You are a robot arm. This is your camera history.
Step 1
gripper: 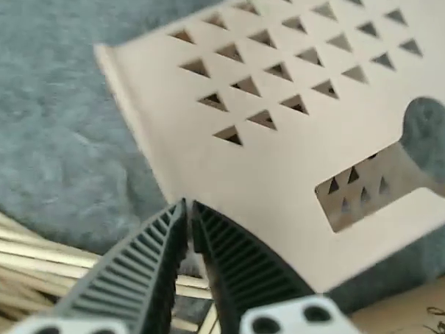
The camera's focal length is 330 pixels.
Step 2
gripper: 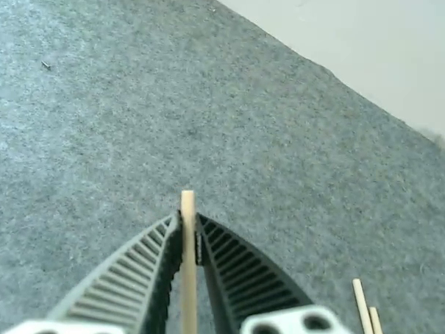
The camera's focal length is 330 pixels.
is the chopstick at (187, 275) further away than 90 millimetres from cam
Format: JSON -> {"answer": true}
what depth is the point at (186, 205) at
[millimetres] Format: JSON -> {"answer_mm": 137}
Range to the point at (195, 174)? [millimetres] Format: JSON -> {"answer_mm": 260}
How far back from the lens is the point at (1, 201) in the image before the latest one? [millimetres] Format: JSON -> {"answer_mm": 166}
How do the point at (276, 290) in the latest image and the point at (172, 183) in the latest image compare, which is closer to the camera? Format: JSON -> {"answer": "point at (276, 290) in the latest image"}
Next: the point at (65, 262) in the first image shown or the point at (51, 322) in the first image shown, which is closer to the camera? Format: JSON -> {"answer": "point at (51, 322) in the first image shown"}
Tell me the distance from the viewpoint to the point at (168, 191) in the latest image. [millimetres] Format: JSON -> {"answer_mm": 245}
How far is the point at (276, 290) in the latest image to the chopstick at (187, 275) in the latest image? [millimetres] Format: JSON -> {"answer_mm": 52}
